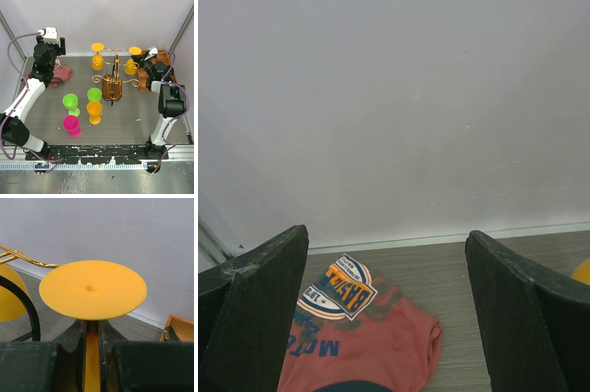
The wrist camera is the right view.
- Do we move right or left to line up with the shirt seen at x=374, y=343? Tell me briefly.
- Confirmed: left.
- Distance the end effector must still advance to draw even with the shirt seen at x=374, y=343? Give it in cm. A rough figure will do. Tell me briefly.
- 5 cm in the pointing direction.
